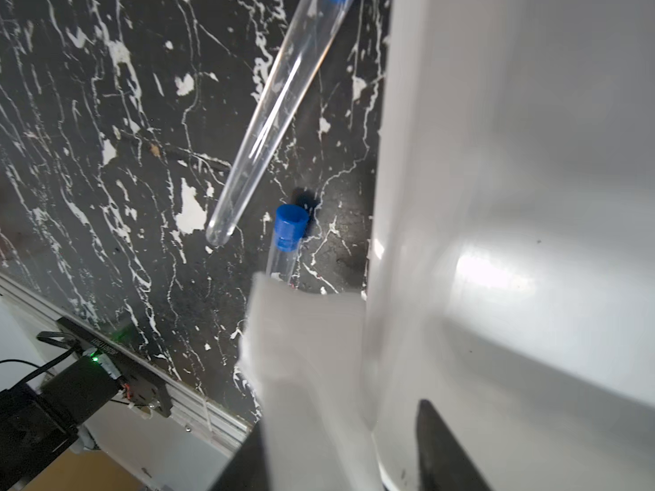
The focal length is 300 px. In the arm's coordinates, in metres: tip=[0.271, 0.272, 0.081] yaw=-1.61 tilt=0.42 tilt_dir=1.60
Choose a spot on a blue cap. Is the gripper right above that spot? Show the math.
Blue cap: at (291, 217)
Where the gripper would land: (409, 291)
Error right in the image ≈ -0.060 m
Error up in the image ≈ 0.032 m
Image right, in the arm's axes = (cos(yaw), sin(yaw)) = (cos(-1.61), sin(-1.61)) = (-0.039, -0.999)
Image up, in the arm's axes = (-sin(yaw), cos(yaw)) = (0.999, -0.039)
Move = error right * image right + error up * image up = -0.060 * (-0.039, -0.999) + 0.032 * (0.999, -0.039) = (0.034, 0.059) m
Target = tip + move = (0.271, 0.272) + (0.034, 0.059) = (0.305, 0.331) m
Length of the move = sqrt(0.034^2 + 0.059^2) = 0.068 m
Lined up (within 0.02 m)? 0.068 >= 0.02, so no
